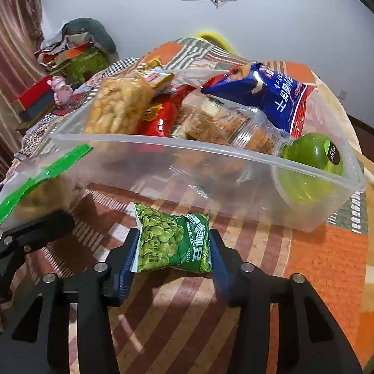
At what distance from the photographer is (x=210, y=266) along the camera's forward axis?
10.4cm

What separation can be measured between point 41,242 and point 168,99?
17.2cm

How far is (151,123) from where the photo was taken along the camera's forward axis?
6.29 inches

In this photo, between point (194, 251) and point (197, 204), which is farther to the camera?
point (197, 204)

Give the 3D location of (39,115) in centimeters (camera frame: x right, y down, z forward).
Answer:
(-86.2, -44.1, 71.7)

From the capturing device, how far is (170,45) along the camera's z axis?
567 mm

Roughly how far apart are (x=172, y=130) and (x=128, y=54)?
1.71 metres

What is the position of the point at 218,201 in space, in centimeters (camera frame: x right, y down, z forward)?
(2.4, 1.1, 13.4)

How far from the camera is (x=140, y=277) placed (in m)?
0.11

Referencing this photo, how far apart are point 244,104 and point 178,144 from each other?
0.10m

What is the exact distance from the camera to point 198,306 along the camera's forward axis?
0.10m

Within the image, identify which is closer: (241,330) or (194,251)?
(241,330)

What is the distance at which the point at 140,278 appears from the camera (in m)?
0.11

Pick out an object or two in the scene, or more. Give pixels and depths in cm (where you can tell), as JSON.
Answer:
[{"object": "clear plastic bin", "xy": [234, 184]}, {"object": "green pea packet", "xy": [173, 241], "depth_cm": 10.4}]

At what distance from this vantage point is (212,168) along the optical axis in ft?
0.34

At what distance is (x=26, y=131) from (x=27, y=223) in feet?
3.29

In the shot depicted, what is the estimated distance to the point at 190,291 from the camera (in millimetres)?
108

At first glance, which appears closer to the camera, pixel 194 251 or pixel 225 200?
pixel 194 251
